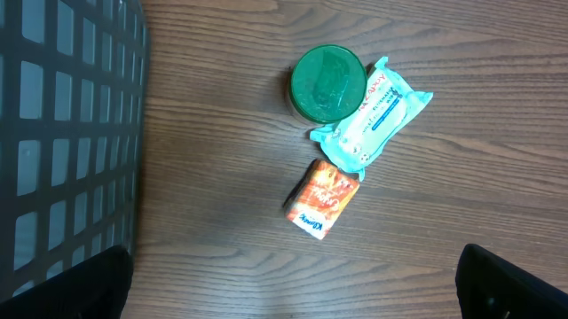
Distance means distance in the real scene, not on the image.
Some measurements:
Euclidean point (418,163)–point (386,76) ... 112mm
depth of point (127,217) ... 285mm
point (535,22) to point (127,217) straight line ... 502mm
